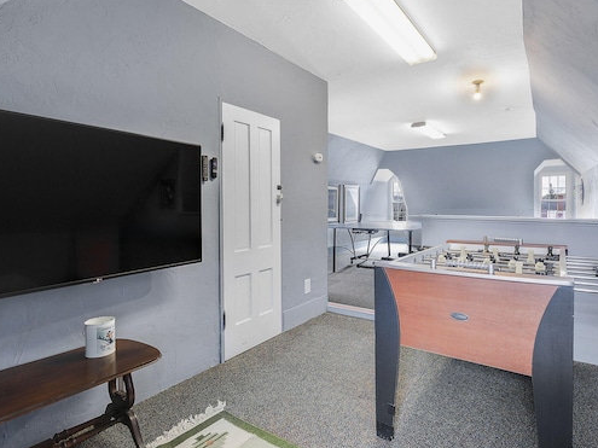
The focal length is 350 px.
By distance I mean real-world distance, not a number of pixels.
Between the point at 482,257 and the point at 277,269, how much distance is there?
158 cm

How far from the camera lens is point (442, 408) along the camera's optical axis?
196 cm

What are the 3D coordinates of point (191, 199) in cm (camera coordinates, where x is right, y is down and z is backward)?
(-63, -14, -204)

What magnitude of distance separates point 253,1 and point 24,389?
7.64ft

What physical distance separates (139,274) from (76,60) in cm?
115

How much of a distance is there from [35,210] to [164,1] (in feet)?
4.87

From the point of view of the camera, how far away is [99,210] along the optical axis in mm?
1616

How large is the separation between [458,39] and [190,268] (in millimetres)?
2666

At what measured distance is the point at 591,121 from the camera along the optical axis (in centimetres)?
305

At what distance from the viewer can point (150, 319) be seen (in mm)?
2060

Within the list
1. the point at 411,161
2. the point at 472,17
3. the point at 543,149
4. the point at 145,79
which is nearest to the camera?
the point at 145,79

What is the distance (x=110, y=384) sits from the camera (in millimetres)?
1696

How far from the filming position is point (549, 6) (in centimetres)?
190

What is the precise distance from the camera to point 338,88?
3886mm

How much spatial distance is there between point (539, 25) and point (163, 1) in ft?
7.87

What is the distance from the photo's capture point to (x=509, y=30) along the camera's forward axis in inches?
100

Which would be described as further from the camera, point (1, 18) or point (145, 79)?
point (145, 79)

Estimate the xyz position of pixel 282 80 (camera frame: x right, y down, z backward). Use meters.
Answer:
(-0.15, -1.26, -3.01)

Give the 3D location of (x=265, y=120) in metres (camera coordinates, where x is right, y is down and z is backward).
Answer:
(-0.27, -0.85, -2.82)

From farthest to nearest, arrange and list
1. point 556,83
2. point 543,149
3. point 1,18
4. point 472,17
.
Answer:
point 543,149 → point 556,83 → point 472,17 → point 1,18

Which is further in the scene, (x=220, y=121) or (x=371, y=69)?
(x=371, y=69)

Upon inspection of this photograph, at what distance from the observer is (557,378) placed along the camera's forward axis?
1366 millimetres
